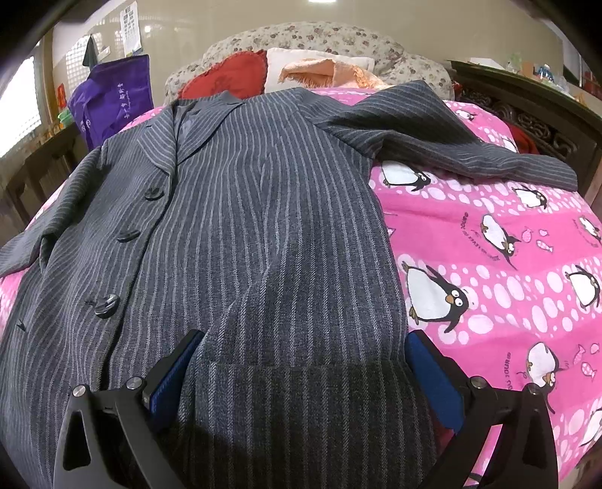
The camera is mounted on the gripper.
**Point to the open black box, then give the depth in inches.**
I don't see the open black box anywhere in the frame.

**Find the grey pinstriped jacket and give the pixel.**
(245, 226)

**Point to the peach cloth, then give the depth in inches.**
(324, 72), 21.0 inches

